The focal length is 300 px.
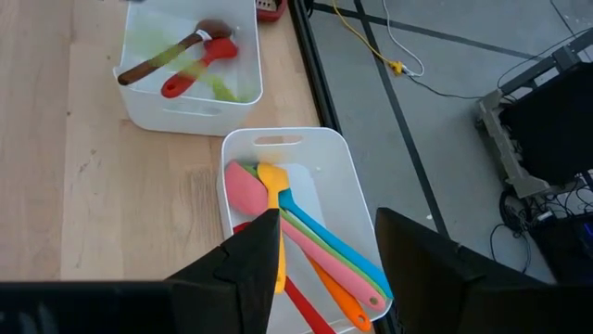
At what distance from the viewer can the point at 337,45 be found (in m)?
1.851

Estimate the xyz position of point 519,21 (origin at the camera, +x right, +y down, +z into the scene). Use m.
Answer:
(2.330, -1.560, 3.137)

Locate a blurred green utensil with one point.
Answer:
(176, 56)

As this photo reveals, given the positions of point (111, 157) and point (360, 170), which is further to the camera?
point (360, 170)

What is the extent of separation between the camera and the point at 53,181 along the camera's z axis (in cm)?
28.3

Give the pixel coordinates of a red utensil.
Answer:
(189, 71)

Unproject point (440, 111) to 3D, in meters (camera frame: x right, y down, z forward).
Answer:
(0.946, -0.387, 1.989)

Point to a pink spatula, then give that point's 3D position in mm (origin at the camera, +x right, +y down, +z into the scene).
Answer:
(247,189), at (-52, 20, 315)

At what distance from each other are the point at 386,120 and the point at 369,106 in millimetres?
132

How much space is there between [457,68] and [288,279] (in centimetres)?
251.4

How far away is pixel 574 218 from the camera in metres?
1.723

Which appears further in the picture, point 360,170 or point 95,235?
point 360,170

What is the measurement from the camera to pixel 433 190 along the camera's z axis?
1.680m

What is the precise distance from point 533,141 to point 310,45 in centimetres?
193.9

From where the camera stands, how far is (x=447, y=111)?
202.1 cm

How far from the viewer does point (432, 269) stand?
0.069 m

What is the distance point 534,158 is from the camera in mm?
1808

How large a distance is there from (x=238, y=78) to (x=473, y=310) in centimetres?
39.0

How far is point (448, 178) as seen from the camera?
5.811 feet

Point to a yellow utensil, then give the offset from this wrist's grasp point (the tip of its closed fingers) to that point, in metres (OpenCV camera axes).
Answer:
(271, 181), offset (-0.038, -0.007, 0.213)

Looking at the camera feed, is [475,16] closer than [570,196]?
No
